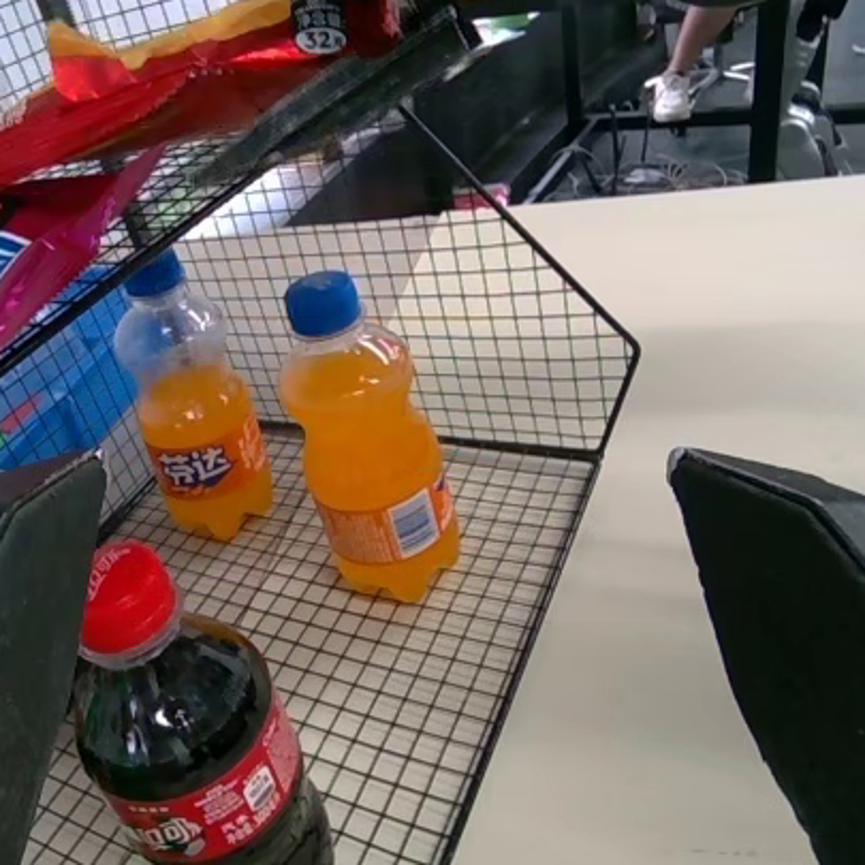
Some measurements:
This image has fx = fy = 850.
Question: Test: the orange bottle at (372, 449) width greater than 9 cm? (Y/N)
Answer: N.

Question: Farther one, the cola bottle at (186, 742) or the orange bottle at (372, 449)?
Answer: The orange bottle.

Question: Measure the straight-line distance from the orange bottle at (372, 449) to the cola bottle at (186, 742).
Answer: 0.146 m.

